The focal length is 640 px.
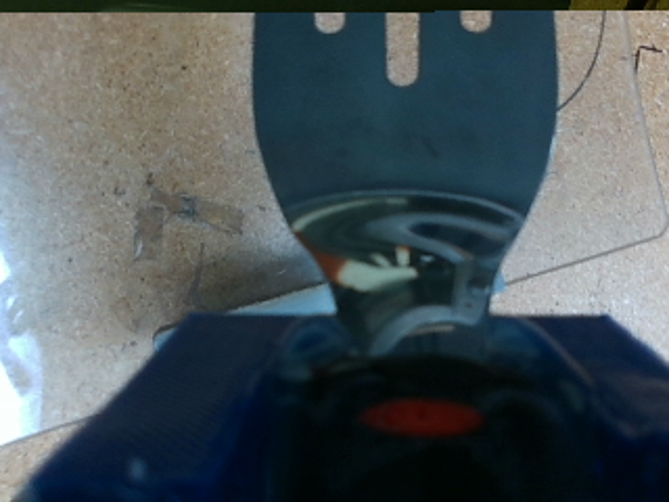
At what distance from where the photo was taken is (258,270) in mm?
283

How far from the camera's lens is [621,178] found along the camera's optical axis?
32.7cm

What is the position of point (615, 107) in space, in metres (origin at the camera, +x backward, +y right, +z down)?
(-0.324, 0.136, -0.071)

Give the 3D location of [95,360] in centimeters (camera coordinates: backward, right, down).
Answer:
(-26.9, -10.5, 4.6)

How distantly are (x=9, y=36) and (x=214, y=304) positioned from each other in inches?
5.28

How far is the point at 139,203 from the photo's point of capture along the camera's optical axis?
26.9cm

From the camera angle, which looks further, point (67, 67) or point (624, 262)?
point (624, 262)

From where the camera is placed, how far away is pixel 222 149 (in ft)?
0.907

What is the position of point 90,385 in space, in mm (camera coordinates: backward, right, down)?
(-269, -106, 57)

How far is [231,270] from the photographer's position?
28.0 cm

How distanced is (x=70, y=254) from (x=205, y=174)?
2.52 inches

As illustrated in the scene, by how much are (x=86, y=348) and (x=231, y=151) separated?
0.335ft

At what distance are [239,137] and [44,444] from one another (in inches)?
5.96

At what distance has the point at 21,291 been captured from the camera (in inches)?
10.25

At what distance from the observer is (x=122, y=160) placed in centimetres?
26.7

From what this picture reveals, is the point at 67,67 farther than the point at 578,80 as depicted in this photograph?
No

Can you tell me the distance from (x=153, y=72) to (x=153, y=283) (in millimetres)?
88

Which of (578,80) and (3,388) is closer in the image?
(3,388)

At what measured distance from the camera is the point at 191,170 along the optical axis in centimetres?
27.4

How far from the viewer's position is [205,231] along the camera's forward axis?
0.908 ft

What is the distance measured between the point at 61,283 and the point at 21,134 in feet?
0.201
